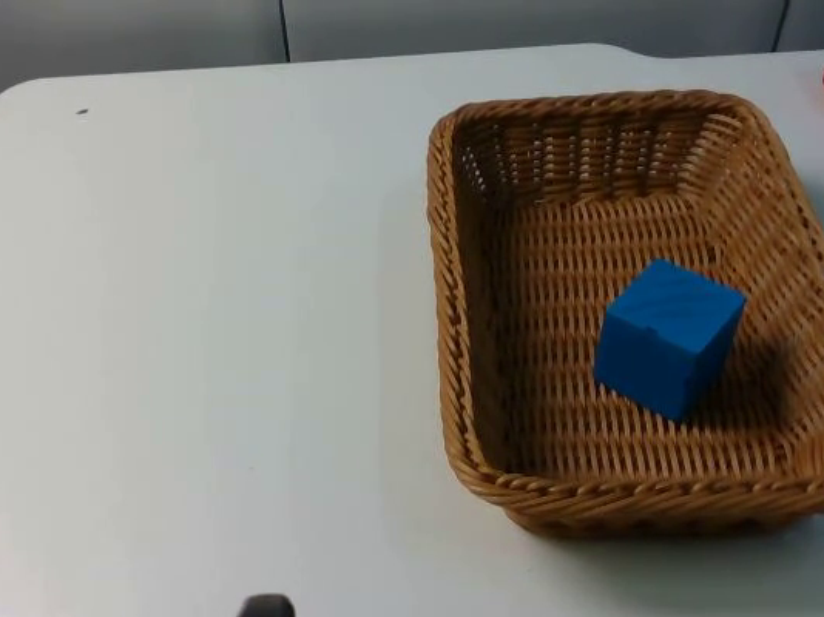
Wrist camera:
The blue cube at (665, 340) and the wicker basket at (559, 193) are 19.2 centimeters apart.
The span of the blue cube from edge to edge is 6.5 centimeters.
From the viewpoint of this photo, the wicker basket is 62.0 centimeters away.
